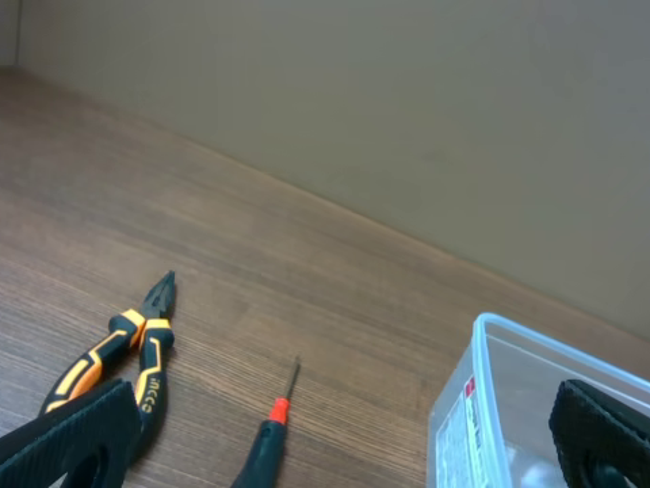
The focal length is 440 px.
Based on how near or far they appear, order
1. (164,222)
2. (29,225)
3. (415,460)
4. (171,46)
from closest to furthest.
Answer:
(415,460) < (29,225) < (164,222) < (171,46)

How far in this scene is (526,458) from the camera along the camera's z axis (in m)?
0.334

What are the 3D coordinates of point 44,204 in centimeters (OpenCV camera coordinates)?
(-24.9, -3.5, 40.2)

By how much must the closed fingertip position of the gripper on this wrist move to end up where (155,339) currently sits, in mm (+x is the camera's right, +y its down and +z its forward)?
(-114, 28, 195)

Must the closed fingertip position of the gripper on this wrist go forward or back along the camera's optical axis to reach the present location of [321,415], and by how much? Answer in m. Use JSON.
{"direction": "forward", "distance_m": 0.214}

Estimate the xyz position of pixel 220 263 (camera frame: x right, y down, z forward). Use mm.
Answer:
(-98, 18, 419)

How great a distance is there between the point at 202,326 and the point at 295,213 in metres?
0.251

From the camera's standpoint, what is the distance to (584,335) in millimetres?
566

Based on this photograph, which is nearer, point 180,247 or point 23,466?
point 23,466

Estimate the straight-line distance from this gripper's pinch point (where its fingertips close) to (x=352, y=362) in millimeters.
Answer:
280

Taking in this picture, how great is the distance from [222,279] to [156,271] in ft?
0.182

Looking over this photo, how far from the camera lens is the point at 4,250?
13.32 inches

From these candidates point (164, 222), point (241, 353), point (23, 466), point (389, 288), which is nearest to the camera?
point (23, 466)

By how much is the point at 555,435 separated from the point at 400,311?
1.212ft

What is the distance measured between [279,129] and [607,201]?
1.480ft

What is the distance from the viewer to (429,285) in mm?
529

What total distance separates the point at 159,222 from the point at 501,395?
0.345 m

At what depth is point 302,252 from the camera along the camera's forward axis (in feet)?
1.604

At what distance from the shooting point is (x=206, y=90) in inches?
24.01

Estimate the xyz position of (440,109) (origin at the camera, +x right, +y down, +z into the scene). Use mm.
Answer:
(149, -173, 556)

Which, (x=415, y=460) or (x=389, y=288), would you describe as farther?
(x=389, y=288)

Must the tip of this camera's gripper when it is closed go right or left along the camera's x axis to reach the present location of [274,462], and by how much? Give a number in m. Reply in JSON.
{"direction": "left", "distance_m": 0.034}

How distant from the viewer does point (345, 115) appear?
58.5 centimetres

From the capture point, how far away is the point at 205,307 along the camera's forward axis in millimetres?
361

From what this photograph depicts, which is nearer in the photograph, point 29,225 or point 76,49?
point 29,225

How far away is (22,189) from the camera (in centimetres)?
41.0

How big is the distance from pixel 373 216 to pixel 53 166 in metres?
0.390
